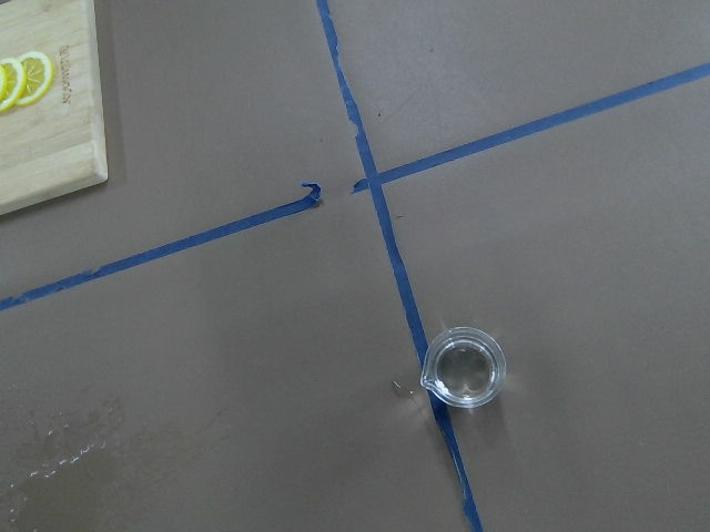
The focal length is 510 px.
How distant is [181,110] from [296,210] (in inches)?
6.28

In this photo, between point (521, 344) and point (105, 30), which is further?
point (105, 30)

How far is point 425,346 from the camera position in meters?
0.386

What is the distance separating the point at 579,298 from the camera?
372 mm

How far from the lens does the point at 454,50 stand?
443 mm

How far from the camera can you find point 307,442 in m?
0.385

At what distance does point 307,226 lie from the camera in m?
0.429

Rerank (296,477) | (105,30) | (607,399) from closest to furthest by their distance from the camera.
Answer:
(607,399) < (296,477) < (105,30)

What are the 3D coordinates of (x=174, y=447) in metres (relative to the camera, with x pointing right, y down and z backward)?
(-0.143, 0.145, -0.405)

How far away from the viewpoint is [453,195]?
411 mm

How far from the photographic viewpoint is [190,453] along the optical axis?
15.80 inches

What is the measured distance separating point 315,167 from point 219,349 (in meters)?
0.172

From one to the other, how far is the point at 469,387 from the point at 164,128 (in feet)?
1.178

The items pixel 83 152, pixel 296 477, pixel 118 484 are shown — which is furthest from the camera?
pixel 83 152

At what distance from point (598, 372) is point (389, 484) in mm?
167

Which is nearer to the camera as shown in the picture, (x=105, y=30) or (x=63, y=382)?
(x=63, y=382)

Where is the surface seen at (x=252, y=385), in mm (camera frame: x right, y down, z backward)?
(-82, 96, -405)

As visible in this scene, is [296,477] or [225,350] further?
[225,350]

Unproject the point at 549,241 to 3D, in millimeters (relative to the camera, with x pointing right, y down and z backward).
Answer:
(146, -18, -387)

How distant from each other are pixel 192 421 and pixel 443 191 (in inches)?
10.71

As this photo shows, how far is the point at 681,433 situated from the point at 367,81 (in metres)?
0.361

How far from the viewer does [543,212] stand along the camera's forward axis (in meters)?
0.393

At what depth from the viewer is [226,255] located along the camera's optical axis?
1.433ft
